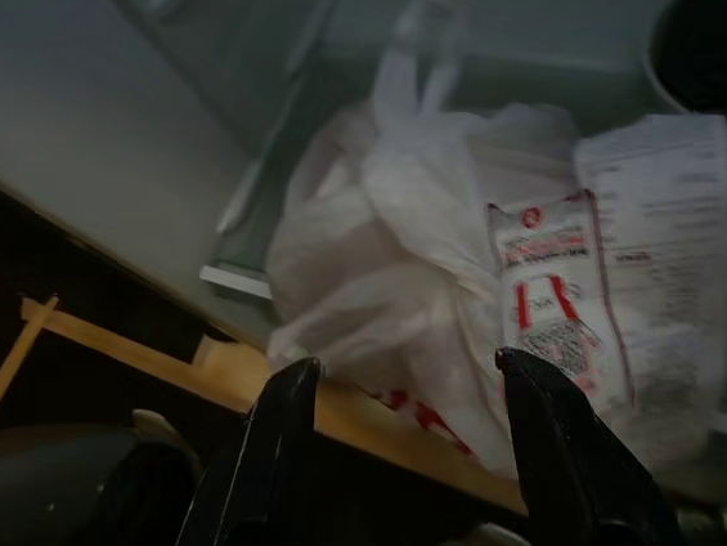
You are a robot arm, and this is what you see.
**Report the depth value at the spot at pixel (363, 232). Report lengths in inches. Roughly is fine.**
9 in

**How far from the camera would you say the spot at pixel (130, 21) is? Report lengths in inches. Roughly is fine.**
12 in

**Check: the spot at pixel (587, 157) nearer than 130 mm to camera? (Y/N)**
N

